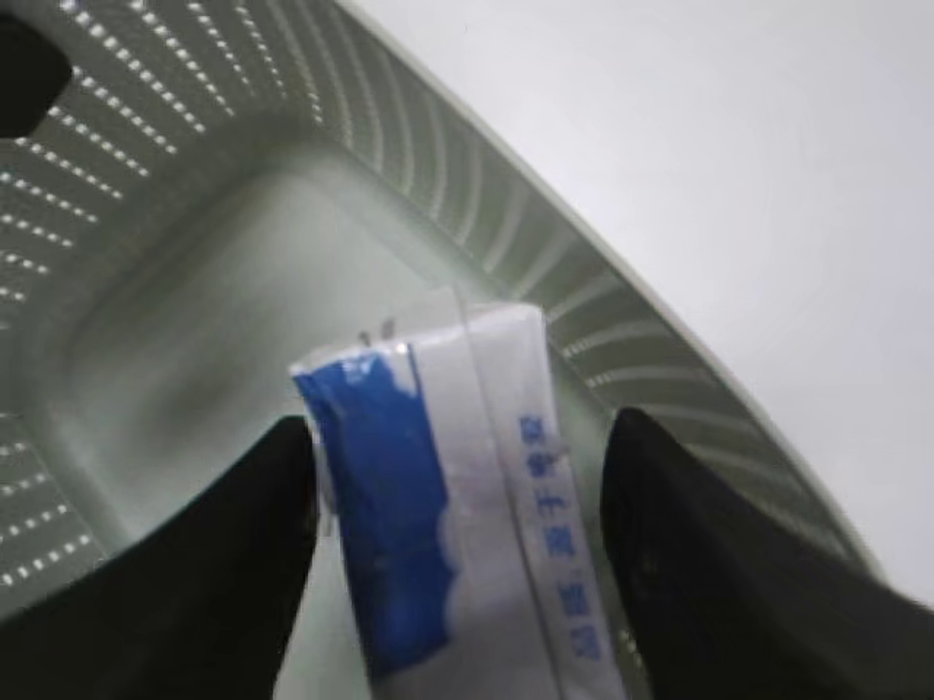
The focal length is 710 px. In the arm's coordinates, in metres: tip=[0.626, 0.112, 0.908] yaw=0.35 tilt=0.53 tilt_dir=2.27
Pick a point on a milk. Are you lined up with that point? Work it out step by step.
Milk: at (396, 481)
Going straight down, the gripper lands at: (463, 473)
Offset right in the picture ≈ -0.007 m
Offset up in the picture ≈ 0.001 m
Picture right, in the arm's axes = (cos(yaw), sin(yaw)) = (cos(0.35), sin(0.35)) = (0.939, 0.343)
Picture up, in the arm's axes = (-sin(yaw), cos(yaw)) = (-0.343, 0.939)
Move = offset right × picture right + offset up × picture up = -0.007 × (0.939, 0.343) + 0.001 × (-0.343, 0.939) = (-0.007, -0.001) m
Goal = tip + move = (0.626, 0.112) + (-0.007, -0.001) = (0.619, 0.111) m
Distance to move = √((-0.007)² + (-0.001)²) = 0.007 m
Lined up (within 0.02 m)? 0.007 < 0.02, so yes
